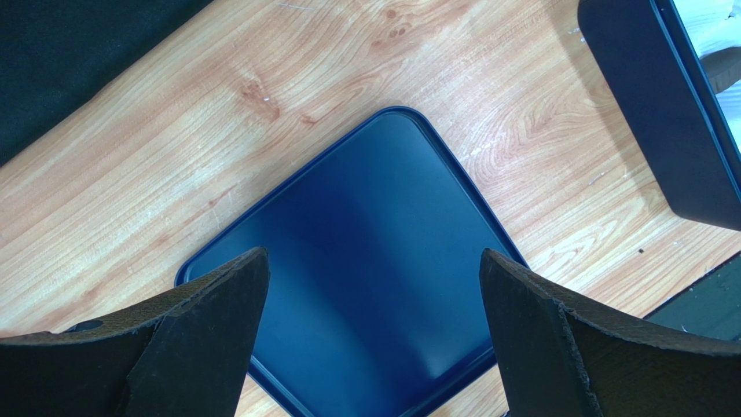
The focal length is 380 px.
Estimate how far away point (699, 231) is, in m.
0.274
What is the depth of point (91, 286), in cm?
22.6
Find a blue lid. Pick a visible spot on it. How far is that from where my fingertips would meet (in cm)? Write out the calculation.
Where the fingertips would meet: at (373, 260), depth: about 14.9 cm
Blue lid: at (365, 286), depth: about 24.9 cm
Forward = object depth - fingertip depth = 24.9 - 14.9 = 10.0 cm
Right of the fingertips: about -0.6 cm
Down from the fingertips: about 3.1 cm
Distance = sqrt(forward^2 + right^2 + down^2) = sqrt(10.0^2 + (-0.6)^2 + 3.1^2) = 10.5 cm
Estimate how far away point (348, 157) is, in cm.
23.0
